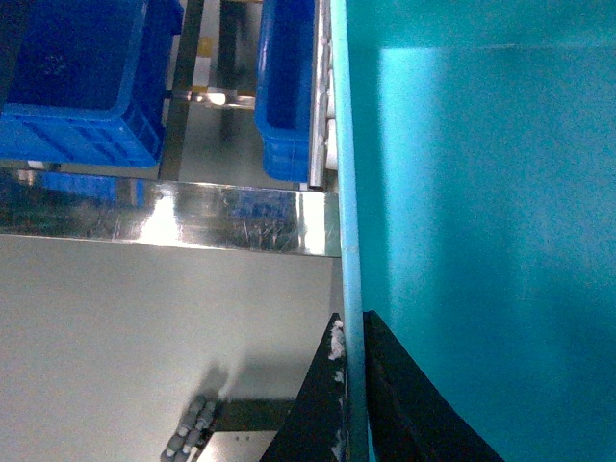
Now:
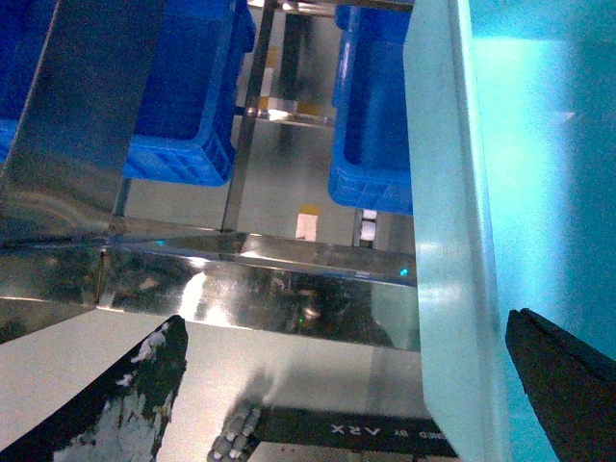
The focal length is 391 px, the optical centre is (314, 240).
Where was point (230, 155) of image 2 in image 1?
[160, 134]
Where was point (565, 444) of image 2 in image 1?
on the gripper
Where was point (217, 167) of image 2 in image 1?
[145, 145]
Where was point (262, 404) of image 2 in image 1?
[218, 398]
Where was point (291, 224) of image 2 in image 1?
hidden
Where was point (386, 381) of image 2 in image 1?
hidden
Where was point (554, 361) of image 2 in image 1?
on the gripper
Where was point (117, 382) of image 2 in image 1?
on the gripper
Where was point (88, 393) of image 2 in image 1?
on the gripper
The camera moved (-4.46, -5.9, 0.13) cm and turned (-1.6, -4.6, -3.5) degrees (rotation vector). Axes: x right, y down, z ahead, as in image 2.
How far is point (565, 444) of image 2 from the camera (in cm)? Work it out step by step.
In image 1: it moves with the camera, so can't triangulate
Estimated depth ≈ 8.2 cm
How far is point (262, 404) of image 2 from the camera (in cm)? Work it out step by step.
In image 1: (218, 398)
Lens distortion: small
With the camera's turn undone = (218, 398) rotated by (1.6, 4.6, 3.5) degrees = (243, 378)
Disparity in y = 378 - 404 = -26 px
Pixels from centre = 378 - 240 = 138 px
Depth = (focal length × move down - pixels from centre × move ahead) / disparity = (391 × (-5.9) - 138 × 0.13) / (-26) = (-2306.9 - 17.94) / (-26) = -2324.84 / (-26) = 89.4 cm
